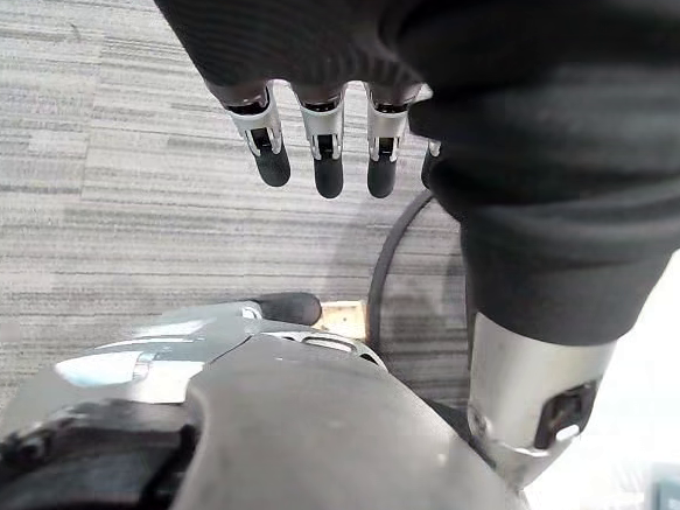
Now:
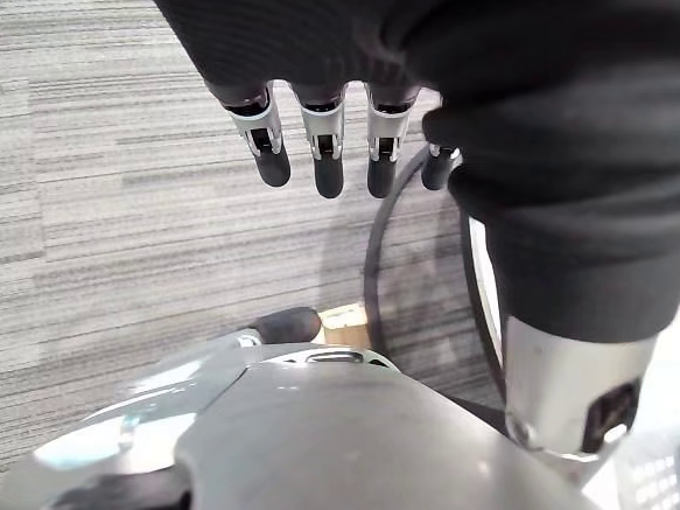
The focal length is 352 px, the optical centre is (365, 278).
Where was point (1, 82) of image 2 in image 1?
[80, 31]
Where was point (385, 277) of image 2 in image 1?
[393, 282]
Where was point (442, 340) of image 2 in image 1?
[439, 355]
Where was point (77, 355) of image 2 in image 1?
[86, 292]
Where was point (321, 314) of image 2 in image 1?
[323, 304]
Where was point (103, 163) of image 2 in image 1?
[153, 122]
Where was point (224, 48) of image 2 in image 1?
on the gripper
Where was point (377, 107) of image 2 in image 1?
on the gripper
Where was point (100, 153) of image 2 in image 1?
[153, 112]
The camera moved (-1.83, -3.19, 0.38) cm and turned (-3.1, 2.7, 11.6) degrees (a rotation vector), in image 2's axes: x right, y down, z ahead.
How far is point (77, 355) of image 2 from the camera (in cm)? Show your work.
Match in image 1: (86, 292)
Lens distortion: small
Corrected for the turn = (86, 292) rotated by (3.1, -2.7, -11.6) degrees = (67, 333)
Parallax in y = 333 − 355 = -22 px
Pixels from centre = 333 − 278 = 55 px
Depth = (focal length × move down − pixels from centre × move ahead) ÷ parallax = (352 × (-3.19) − 55 × 0.38) ÷ (-22) = (-1122.88 − 20.9) ÷ (-22) = -1143.78 ÷ (-22) = 52.0 cm
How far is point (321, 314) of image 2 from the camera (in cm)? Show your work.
Match in image 1: (323, 304)
Lens distortion: small
Corrected for the turn = (323, 304) rotated by (3.1, -2.7, -11.6) degrees = (311, 295)
Parallax in y = 295 − 314 = -19 px
Pixels from centre = 295 − 278 = 17 px
Depth = (focal length × move down − pixels from centre × move ahead) ÷ parallax = (352 × (-3.19) − 17 × 0.38) ÷ (-19) = (-1122.88 − 6.46) ÷ (-19) = -1129.34 ÷ (-19) = 59.4 cm
